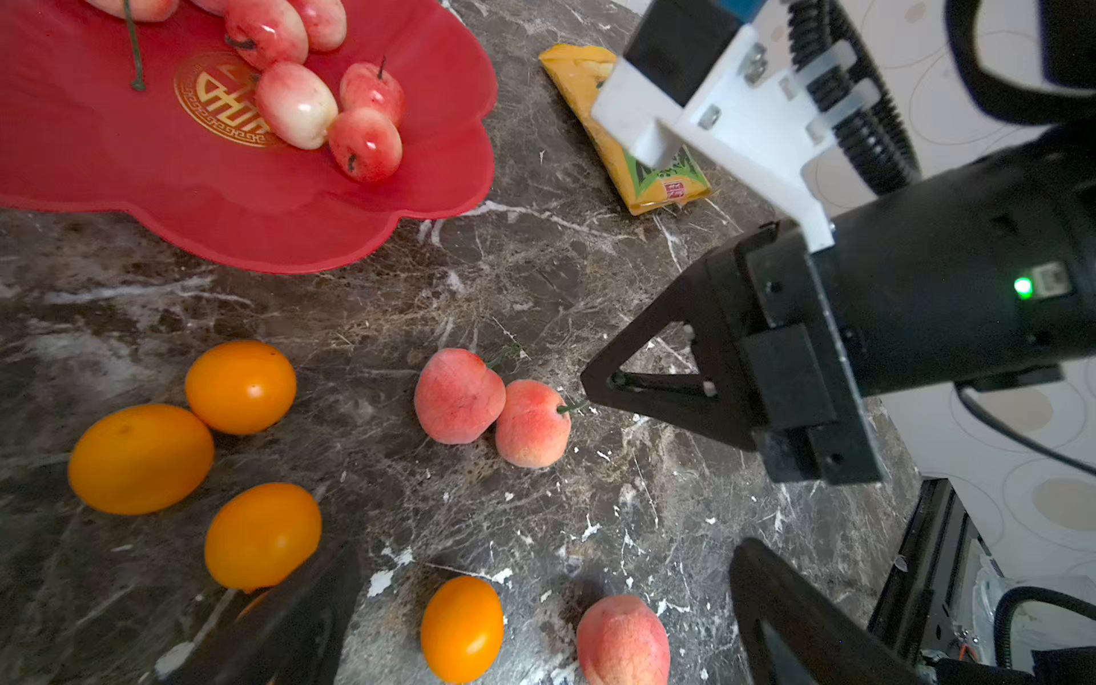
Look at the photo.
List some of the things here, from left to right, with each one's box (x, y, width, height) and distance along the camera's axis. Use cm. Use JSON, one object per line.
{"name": "orange tomato", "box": [68, 404, 146, 111], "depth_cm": 11.8}
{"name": "orange tomato", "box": [185, 340, 111, 95], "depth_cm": 13.9}
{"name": "orange tomato", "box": [204, 483, 118, 109], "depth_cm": 12.5}
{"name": "pink peach", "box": [224, 0, 84, 71], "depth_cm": 19.4}
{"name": "pink peach", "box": [255, 62, 84, 88], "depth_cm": 18.7}
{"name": "pink peach", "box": [328, 108, 75, 75], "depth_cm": 20.1}
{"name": "pink peach", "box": [340, 60, 66, 68], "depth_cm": 21.2}
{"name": "pink peach", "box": [414, 348, 92, 96], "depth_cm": 17.0}
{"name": "orange tomato", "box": [421, 577, 82, 106], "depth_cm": 14.6}
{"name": "pink peach", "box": [495, 380, 76, 88], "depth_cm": 18.5}
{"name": "pink peach", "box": [577, 595, 93, 90], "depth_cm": 16.9}

